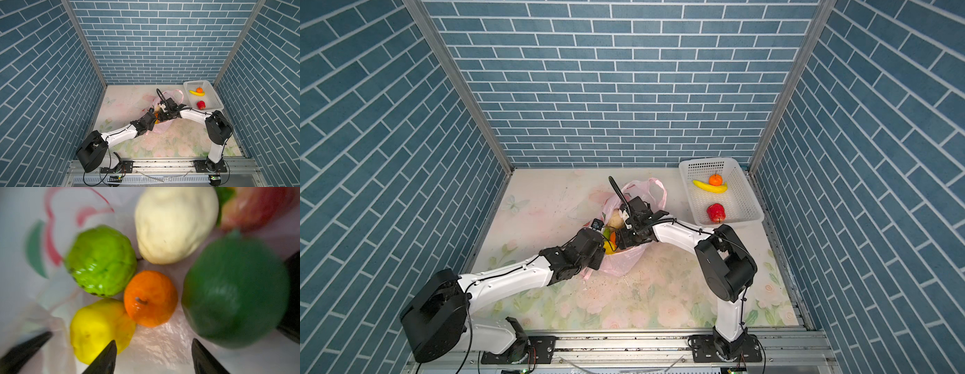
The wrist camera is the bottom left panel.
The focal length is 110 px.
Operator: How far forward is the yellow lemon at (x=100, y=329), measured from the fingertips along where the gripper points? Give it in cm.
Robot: about 1.2 centimeters
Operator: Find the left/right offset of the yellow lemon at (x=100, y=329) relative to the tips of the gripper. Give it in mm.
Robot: 49 millimeters left
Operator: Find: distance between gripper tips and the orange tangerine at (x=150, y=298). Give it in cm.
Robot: about 3.8 centimeters
